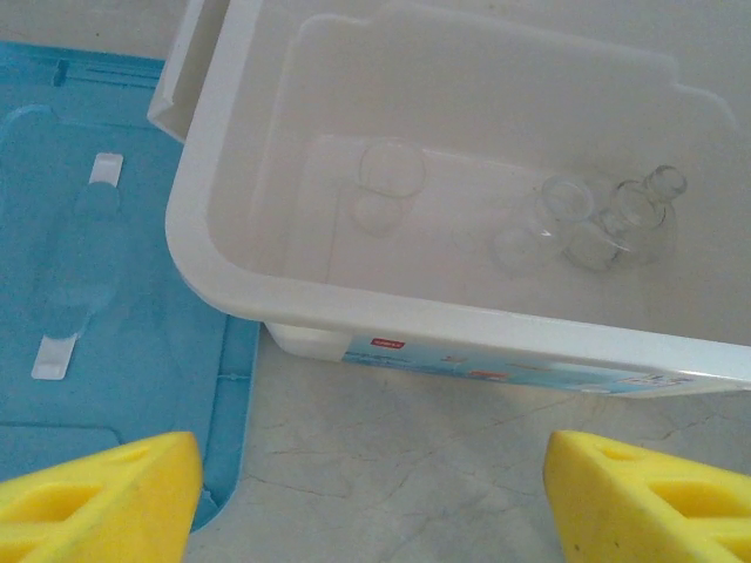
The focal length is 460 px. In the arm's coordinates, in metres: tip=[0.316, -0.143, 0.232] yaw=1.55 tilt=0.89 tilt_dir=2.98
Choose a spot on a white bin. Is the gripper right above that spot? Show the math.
White bin: pixel (484, 99)
Spot straight below the gripper: (311, 481)
Error right in the image: about 0.107 m
Error up in the image: about 0.251 m
Image right, in the arm's axes = (cos(yaw), sin(yaw)) = (cos(1.55), sin(1.55)) = (0.021, 1.000)
Image up, in the arm's axes = (-sin(yaw), cos(yaw)) = (-1.000, 0.021)
Move = error right * image right + error up * image up = 0.107 * (0.021, 1.000) + 0.251 * (-1.000, 0.021) = (-0.249, 0.112) m
Goal = tip + move = (0.316, -0.143) + (-0.249, 0.112) = (0.067, -0.031) m
Length of the move = sqrt((-0.249)^2 + 0.112^2) = 0.273 m
Lined up (within 0.02 m)? 0.273 >= 0.02, so no
